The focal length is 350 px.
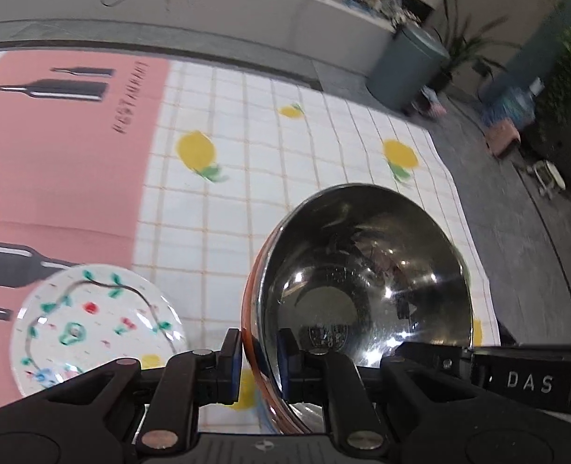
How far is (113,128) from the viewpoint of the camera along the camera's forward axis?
0.376 m

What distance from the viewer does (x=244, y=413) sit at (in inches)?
10.81

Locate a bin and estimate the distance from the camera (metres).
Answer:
[408, 63], 1.371 metres

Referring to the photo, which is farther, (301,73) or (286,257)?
(301,73)

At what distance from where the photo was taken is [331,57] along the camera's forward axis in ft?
5.001

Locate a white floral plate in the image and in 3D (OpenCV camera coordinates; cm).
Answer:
[93,321], at (-15.4, 7.1, 24.5)

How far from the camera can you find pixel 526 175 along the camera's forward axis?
6.723ft

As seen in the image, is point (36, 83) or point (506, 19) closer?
point (36, 83)

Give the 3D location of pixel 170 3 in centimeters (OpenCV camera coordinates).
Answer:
(-45.4, -95.9, 116.6)

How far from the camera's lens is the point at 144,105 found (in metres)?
0.414

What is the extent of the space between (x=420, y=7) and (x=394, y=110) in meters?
0.679

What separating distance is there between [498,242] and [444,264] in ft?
4.846

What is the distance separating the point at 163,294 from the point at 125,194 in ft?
0.387

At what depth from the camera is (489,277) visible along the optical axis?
1.210 meters

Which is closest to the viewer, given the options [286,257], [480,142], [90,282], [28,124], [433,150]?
[286,257]

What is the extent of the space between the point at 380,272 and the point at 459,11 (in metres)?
2.003

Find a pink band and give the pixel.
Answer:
(42, 167)

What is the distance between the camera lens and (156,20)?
1.218m

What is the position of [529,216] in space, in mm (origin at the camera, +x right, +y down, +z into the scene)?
(1450, -114, 1709)

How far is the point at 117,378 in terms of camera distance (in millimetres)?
78
